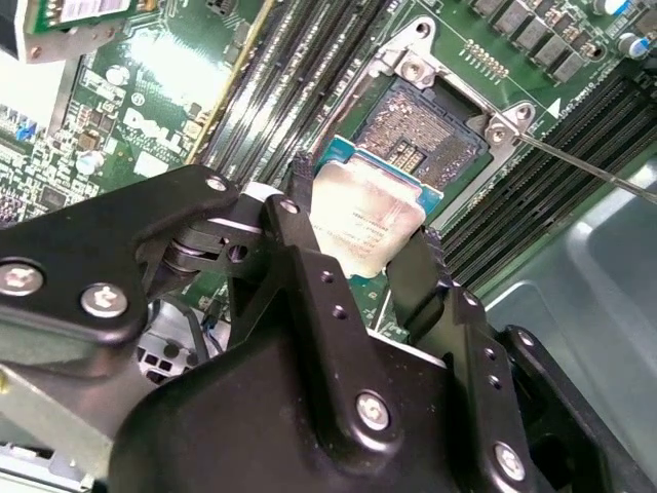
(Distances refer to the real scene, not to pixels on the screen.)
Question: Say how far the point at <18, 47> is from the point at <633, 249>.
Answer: 8.8 inches

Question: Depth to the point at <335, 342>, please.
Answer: 2.8 inches

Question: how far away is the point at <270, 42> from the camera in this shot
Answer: 6.1 inches

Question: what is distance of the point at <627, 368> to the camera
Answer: 5.9 inches

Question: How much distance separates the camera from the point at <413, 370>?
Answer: 3.4 inches

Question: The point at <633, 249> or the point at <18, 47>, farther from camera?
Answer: the point at <633, 249>

